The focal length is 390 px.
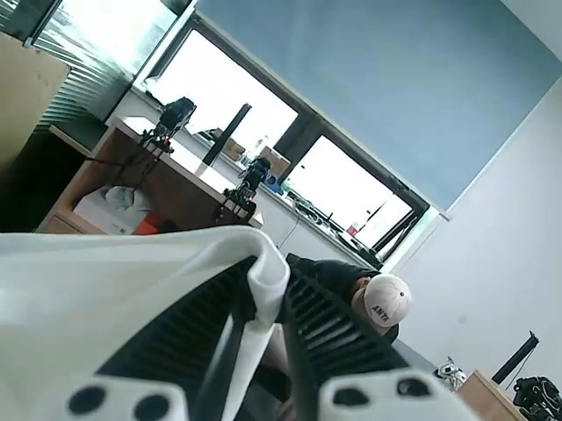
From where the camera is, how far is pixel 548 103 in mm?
2507

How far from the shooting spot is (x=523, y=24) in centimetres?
233.8

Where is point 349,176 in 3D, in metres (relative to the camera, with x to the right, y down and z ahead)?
(0.413, -0.234, 2.714)

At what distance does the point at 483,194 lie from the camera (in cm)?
263.4

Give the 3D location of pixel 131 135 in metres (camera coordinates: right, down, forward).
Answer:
(-0.742, -0.353, 1.861)

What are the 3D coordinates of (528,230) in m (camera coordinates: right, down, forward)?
(1.602, 0.131, 2.672)

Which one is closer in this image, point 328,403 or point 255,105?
point 328,403

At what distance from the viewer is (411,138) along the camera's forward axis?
2.49 meters

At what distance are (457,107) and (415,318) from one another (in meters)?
1.46

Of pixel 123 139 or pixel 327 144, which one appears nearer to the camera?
pixel 123 139

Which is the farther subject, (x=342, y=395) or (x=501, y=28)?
(x=501, y=28)

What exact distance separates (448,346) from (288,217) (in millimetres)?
1472

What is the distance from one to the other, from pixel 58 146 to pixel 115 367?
2.27 meters

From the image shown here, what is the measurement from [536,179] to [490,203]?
32.1 cm

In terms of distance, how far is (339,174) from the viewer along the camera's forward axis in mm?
2715

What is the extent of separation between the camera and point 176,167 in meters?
1.88

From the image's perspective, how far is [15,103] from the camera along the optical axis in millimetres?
1566

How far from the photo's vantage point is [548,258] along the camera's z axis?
270.3cm

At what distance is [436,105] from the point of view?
8.006 feet

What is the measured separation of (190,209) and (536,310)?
245.2 centimetres

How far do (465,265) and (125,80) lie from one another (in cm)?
245.3

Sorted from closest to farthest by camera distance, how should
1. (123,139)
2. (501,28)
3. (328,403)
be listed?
(328,403)
(123,139)
(501,28)

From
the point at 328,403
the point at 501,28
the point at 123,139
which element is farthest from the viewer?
the point at 501,28
